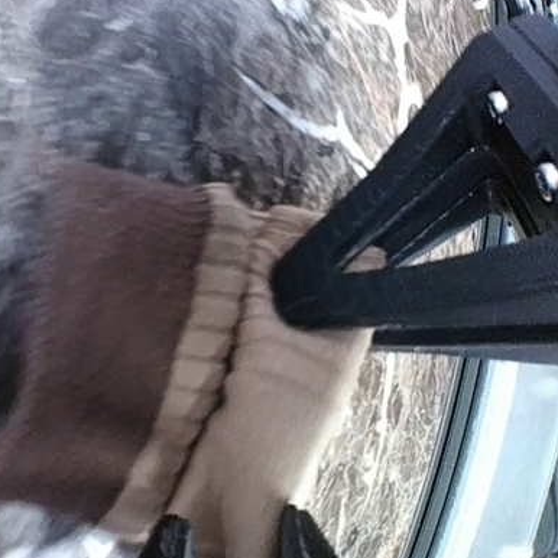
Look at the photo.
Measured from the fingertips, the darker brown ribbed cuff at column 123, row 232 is 64 millimetres away.
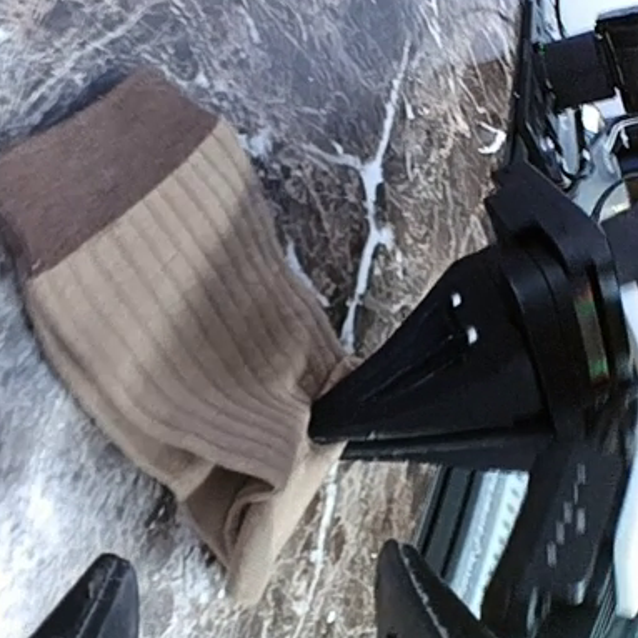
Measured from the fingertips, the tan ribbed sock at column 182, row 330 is 78 millimetres away.
